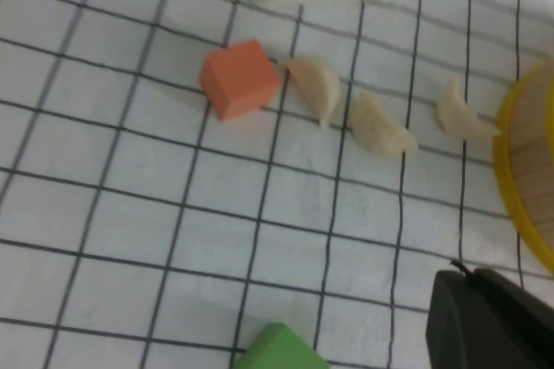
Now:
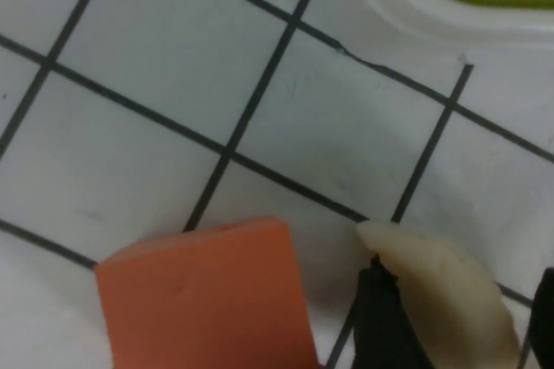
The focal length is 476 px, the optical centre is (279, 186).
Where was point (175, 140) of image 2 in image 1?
[196, 51]
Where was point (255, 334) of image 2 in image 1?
[246, 73]
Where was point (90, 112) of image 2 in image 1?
[163, 46]
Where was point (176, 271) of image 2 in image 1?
[219, 60]
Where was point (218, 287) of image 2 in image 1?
[232, 63]
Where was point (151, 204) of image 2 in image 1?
[193, 74]
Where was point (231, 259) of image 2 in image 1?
[233, 55]
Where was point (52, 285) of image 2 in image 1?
[166, 105]
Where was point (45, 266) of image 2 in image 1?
[162, 99]
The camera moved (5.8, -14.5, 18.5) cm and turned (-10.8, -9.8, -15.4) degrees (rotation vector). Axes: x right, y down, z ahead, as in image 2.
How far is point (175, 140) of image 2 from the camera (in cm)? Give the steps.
In image 1: (196, 51)
Lens distortion: small
Corrected for the turn = (196, 51) rotated by (10.8, 9.8, 15.4) degrees = (328, -58)
Shift in y = -58 − 140 = -198 px
Pixels from centre = -58 − 186 = -244 px
Depth = (focal length × move down − pixels from centre × move ahead) / shift = (476 × (-14.5) − (-244) × 18.5) / (-198) = (-6902 − (-4514)) / (-198) = -2388 / (-198) = 12.1 cm
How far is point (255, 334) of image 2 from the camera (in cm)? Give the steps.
In image 1: (246, 73)
Lens distortion: small
Corrected for the turn = (246, 73) rotated by (10.8, 9.8, 15.4) degrees = (374, -22)
Shift in y = -22 − 334 = -356 px
Pixels from centre = -22 − 186 = -208 px
Depth = (focal length × move down − pixels from centre × move ahead) / shift = (476 × (-14.5) − (-208) × 18.5) / (-356) = (-6902 − (-3848)) / (-356) = -3054 / (-356) = 8.6 cm
